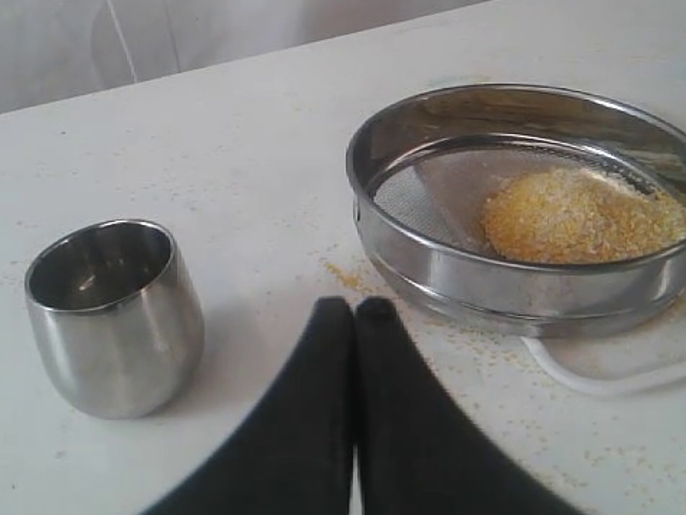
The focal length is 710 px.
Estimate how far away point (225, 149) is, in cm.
57.0
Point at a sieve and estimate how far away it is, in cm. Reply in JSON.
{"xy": [533, 208], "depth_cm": 45.0}
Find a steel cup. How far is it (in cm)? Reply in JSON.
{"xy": [113, 313], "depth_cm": 30.6}
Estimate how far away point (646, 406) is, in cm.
32.3
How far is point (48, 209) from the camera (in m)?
0.516
